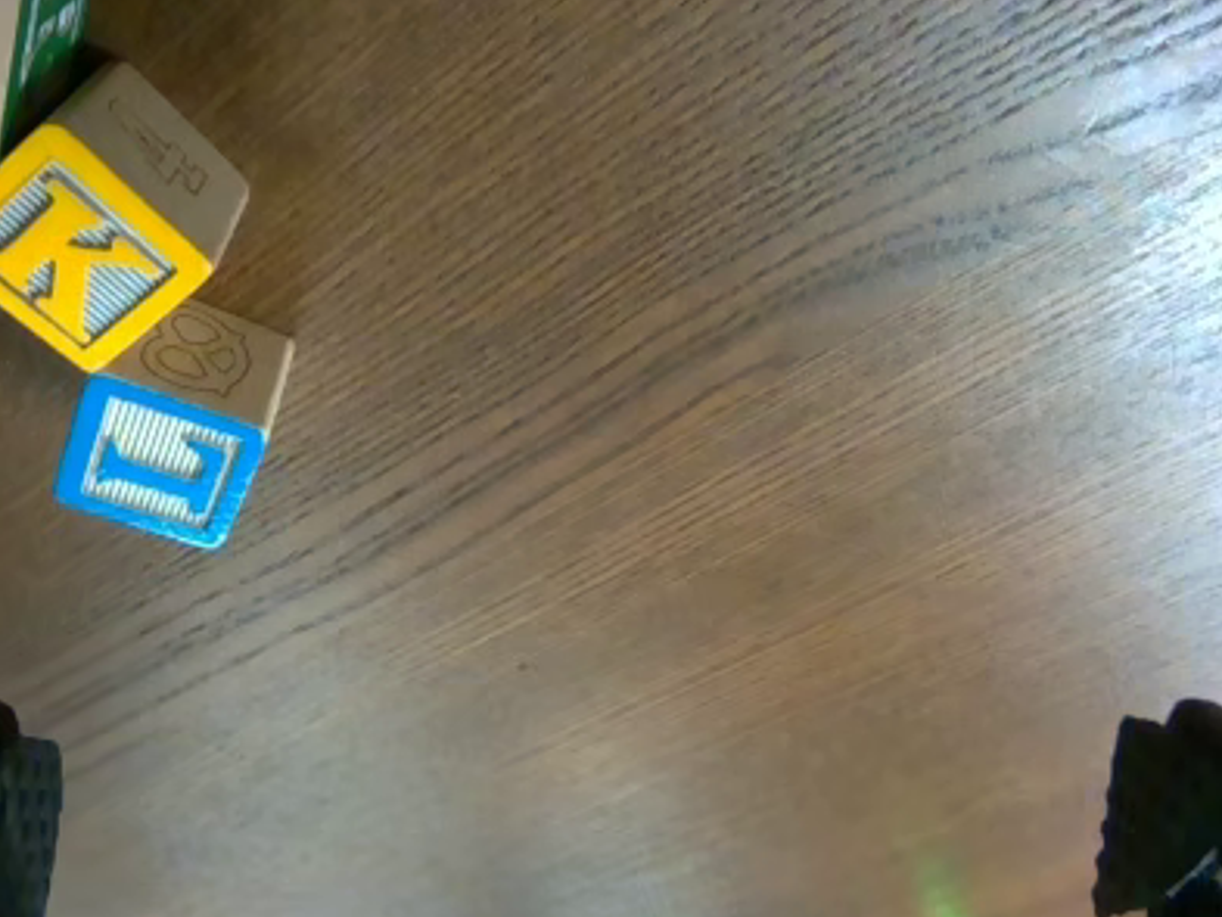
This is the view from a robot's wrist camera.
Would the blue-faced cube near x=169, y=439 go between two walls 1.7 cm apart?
Nope
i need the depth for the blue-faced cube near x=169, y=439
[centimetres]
16.7
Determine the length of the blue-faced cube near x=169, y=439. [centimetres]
4.1
